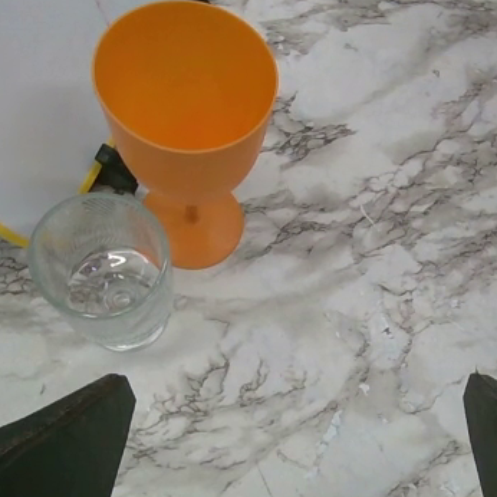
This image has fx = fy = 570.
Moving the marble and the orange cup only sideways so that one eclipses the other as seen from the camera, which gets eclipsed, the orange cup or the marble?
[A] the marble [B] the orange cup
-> [A]
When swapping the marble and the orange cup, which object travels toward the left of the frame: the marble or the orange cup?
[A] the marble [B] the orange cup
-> [A]
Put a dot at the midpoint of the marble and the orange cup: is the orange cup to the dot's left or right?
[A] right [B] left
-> [B]
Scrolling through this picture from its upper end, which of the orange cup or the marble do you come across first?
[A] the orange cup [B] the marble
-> [A]
